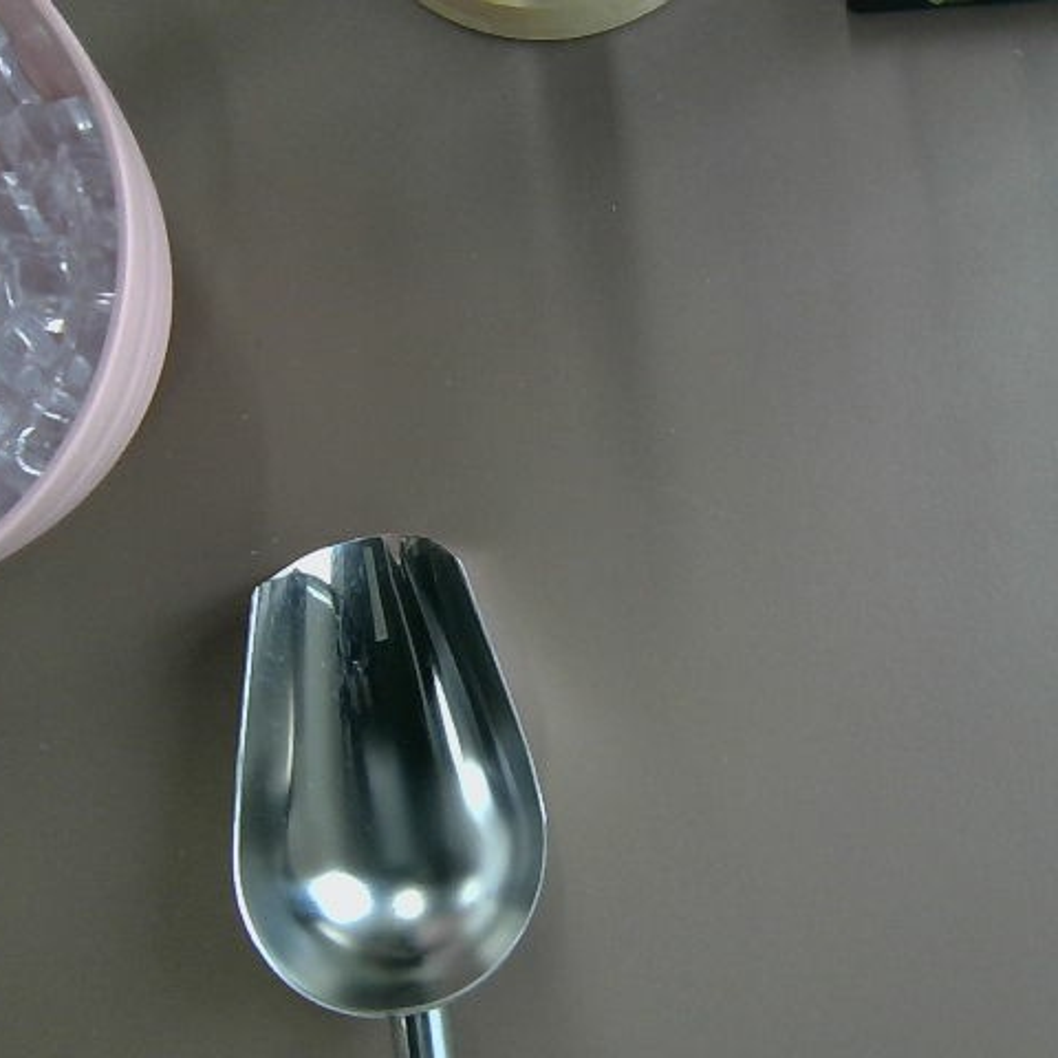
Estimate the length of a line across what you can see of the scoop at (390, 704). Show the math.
True size ~ 14.9 cm
Opposite edges: (390, 536), (390, 1017)
Apparent size = 1017 - 536 = 481 px
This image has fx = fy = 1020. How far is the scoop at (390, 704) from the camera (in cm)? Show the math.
Depth = focal length * true size / apparent size = 1020 * 14.9 / 481 = 31.6 cm
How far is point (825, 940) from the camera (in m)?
0.349
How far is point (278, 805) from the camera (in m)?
0.319
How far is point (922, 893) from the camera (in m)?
0.348
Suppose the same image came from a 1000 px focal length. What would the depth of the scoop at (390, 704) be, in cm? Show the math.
Depth = focal length * true size / apparent size = 1000 * 14.9 / 481 = 31.0 cm
